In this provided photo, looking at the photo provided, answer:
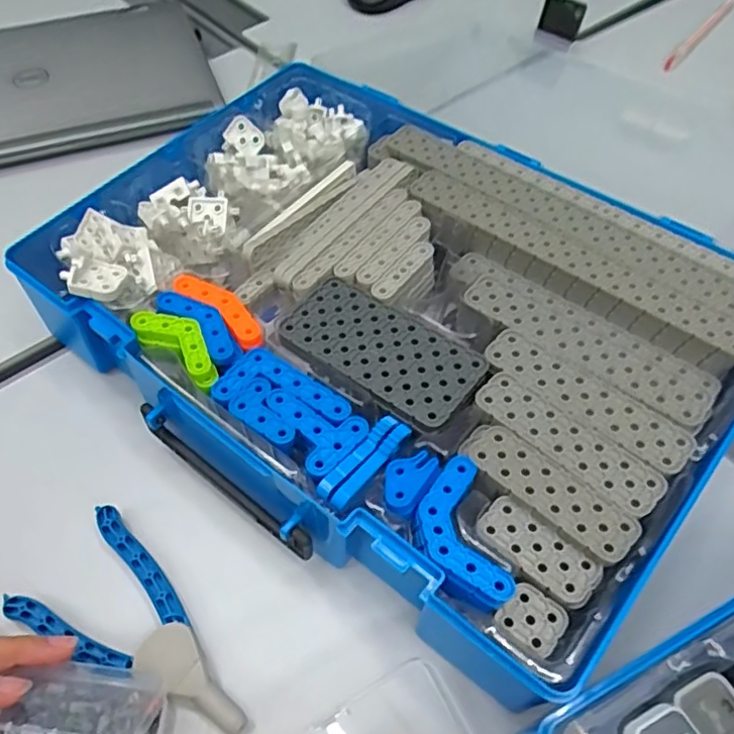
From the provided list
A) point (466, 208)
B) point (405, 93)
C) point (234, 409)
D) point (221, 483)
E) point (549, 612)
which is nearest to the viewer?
point (549, 612)

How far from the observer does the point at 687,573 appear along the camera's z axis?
31.4cm

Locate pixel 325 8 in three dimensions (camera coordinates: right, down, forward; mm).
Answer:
(-45, -351, 640)

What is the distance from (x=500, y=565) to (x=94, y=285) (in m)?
0.250

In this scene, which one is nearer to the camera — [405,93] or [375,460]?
[375,460]

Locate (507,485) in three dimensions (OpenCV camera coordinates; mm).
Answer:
(61, 54, 278)

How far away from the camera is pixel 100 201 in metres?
0.370

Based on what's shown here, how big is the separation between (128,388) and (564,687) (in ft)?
0.935

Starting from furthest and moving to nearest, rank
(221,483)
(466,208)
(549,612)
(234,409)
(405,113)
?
(405,113)
(466,208)
(221,483)
(234,409)
(549,612)

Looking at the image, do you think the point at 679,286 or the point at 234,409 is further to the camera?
the point at 679,286

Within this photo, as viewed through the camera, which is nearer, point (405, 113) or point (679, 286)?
point (679, 286)

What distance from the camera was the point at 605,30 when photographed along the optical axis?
1.980 ft

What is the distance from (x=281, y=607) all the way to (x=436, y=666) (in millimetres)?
81

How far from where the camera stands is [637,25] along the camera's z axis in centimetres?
61.0

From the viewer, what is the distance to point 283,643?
0.289 metres

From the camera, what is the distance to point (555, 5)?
559 mm

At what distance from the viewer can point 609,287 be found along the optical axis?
344 mm

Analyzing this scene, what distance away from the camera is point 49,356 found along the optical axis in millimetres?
380

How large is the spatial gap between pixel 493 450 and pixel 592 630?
0.275 feet

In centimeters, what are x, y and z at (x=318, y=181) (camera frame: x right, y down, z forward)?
(-3.3, -11.6, 40.1)

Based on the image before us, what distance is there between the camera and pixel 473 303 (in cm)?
33.6

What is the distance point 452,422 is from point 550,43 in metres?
0.438

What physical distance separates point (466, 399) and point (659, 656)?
0.426 feet
